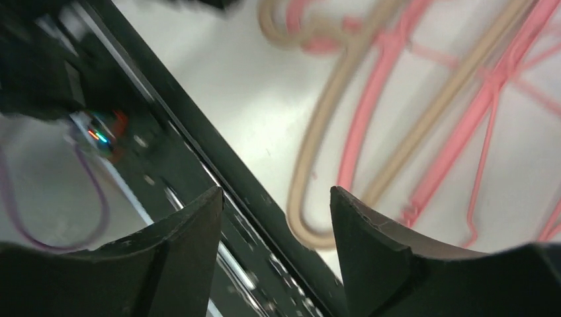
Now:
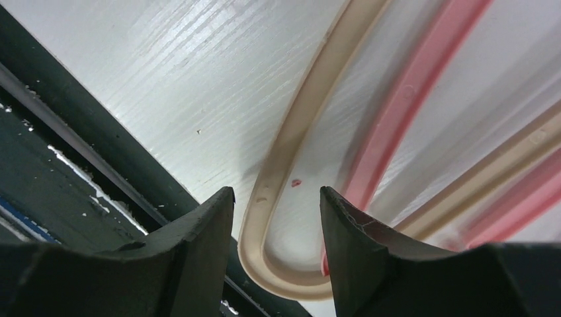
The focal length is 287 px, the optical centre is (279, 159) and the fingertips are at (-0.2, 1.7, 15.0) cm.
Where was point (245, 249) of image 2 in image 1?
[290, 217]
